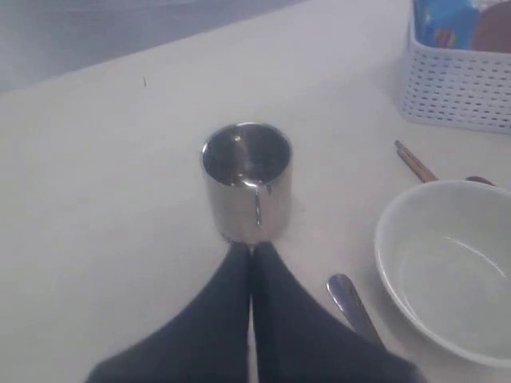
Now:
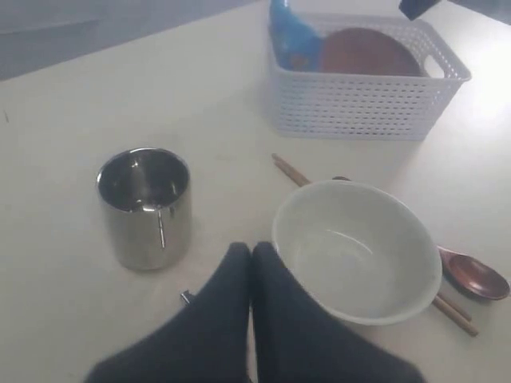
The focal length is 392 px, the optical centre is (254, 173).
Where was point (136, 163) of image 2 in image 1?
[239, 137]
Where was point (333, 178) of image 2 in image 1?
[467, 178]
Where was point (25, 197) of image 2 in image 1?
[148, 157]
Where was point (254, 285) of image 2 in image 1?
on the gripper
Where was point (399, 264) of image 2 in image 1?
out of view
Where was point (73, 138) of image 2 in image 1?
[196, 106]
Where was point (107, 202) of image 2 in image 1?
[208, 173]
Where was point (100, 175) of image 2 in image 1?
[205, 145]
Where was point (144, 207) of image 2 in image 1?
[245, 182]
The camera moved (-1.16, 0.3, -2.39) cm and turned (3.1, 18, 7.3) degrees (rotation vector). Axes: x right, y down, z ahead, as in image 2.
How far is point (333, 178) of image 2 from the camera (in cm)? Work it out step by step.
Same point in image 1: (467, 178)
Lens distortion: small
Corrected for the turn = (467, 178) rotated by (-3.1, -18, -7.3) degrees = (327, 181)
Shift in x = 327 - 333 = -6 px, too small to triangulate
Depth by eye ≈ 42.0 cm
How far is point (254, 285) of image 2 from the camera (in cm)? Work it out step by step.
Same point in image 1: it moves with the camera, so can't triangulate
Depth by eye ≈ 8.9 cm
